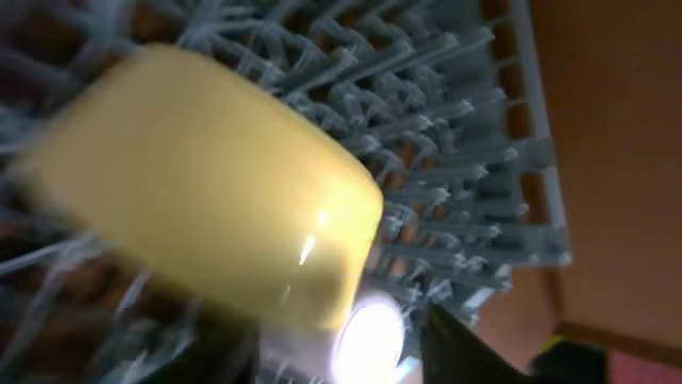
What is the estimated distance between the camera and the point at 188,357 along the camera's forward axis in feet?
0.205

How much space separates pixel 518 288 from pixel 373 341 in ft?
1.336

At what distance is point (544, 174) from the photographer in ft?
1.125

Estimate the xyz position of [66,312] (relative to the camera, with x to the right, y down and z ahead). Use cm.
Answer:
(-14.9, 6.6, 18.6)

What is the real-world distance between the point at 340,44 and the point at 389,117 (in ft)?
0.252

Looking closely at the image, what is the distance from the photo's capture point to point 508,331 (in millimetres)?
492

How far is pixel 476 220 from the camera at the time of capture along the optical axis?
373mm

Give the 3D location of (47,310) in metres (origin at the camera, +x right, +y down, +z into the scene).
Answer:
(-0.155, 0.063, 0.180)

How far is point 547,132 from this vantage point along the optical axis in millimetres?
335

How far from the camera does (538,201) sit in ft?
1.160

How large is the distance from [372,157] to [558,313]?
0.487 meters

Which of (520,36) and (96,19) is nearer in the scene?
(96,19)

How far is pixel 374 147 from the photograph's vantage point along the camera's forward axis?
1.019 ft

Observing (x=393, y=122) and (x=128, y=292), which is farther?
(x=393, y=122)

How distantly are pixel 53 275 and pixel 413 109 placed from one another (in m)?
0.299

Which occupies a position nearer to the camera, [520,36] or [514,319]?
[520,36]

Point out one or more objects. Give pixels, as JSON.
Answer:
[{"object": "yellow bowl", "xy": [202, 183]}]

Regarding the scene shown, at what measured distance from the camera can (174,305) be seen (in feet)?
0.721
